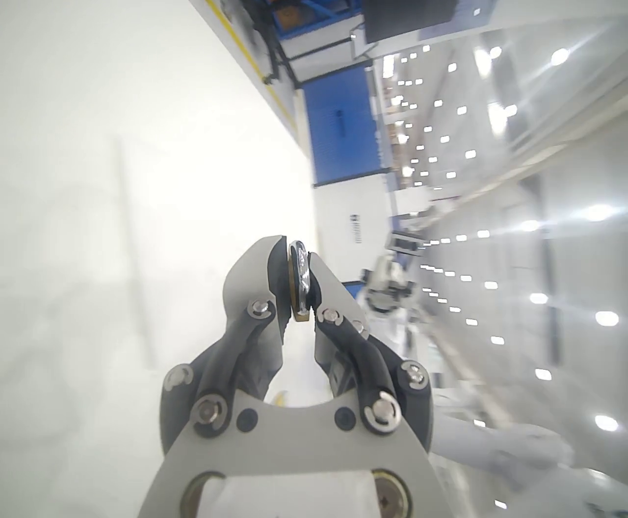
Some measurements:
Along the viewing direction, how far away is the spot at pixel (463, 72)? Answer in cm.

Around 424.3 cm.

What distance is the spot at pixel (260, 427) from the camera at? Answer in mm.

Around 56 mm.

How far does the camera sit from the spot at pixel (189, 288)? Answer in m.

Its depth is about 0.237 m.

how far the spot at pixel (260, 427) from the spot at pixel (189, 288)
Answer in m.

0.211 m

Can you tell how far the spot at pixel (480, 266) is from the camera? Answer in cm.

503.6 cm.

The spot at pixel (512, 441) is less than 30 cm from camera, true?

No.

